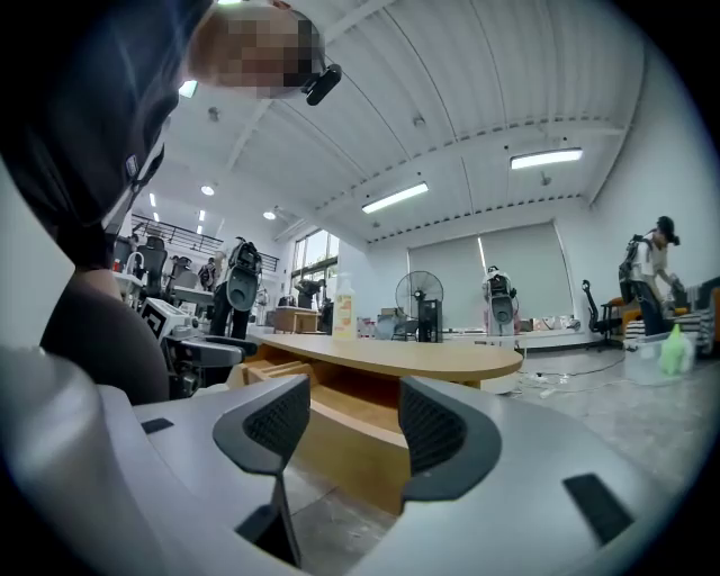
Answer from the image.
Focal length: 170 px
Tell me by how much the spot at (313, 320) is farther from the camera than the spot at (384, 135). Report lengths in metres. 0.90 m more distance.
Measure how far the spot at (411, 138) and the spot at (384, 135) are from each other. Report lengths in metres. That's roughly 0.37 m.
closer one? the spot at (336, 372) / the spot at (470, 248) The spot at (336, 372) is closer to the camera.
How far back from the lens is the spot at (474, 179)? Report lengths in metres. It's about 2.22 m away.
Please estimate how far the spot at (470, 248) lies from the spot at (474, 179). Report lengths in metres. Around 1.58 m.
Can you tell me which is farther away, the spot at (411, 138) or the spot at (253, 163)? I think the spot at (253, 163).
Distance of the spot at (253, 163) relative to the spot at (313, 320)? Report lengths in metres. I get 2.77 m.
